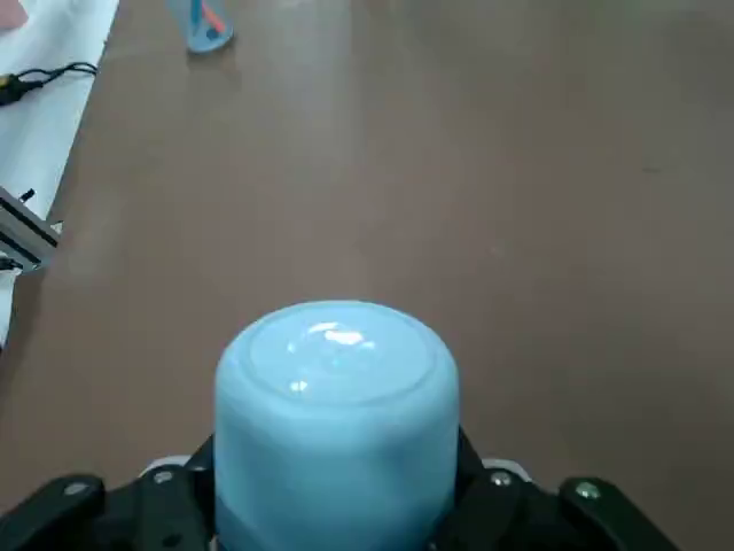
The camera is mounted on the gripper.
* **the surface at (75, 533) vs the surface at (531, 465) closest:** The surface at (75, 533).
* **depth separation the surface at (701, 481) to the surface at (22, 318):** 0.20 meters.
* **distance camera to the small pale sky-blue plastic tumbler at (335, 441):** 0.09 meters.
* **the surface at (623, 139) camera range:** 0.45 meters.
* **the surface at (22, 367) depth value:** 0.45 meters.
